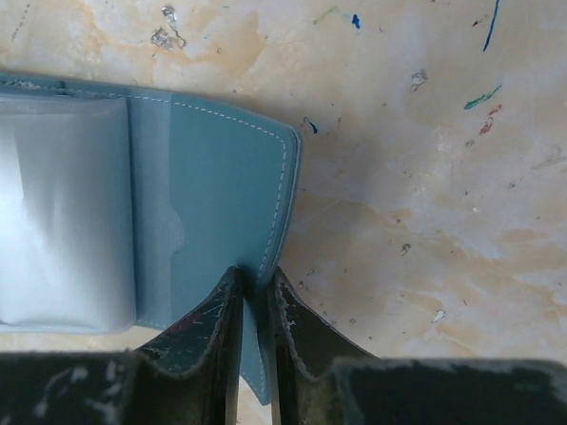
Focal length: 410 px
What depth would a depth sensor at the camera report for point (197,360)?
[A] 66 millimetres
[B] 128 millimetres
A
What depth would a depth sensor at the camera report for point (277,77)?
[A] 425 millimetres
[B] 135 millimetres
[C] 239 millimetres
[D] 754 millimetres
B
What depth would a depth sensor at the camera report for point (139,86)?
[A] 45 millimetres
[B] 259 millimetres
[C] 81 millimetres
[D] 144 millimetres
D
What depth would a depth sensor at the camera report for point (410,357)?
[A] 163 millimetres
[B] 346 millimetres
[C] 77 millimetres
A
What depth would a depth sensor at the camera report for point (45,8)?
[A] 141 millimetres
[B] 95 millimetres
A
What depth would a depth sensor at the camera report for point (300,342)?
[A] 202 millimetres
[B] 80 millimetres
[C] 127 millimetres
B
